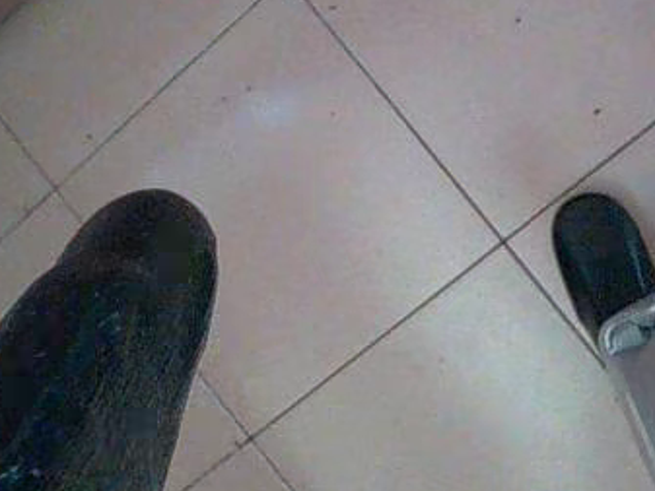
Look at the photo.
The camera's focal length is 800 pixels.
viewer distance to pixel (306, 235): 703 millimeters.
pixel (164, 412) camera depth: 85 millimeters.
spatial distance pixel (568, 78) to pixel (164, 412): 597 millimeters.
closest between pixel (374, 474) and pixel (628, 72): Pixel (628, 72).
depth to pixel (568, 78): 621 millimeters.
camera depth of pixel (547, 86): 627 millimeters.
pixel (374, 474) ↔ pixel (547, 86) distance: 377 millimeters.
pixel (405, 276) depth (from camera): 683 millimeters.
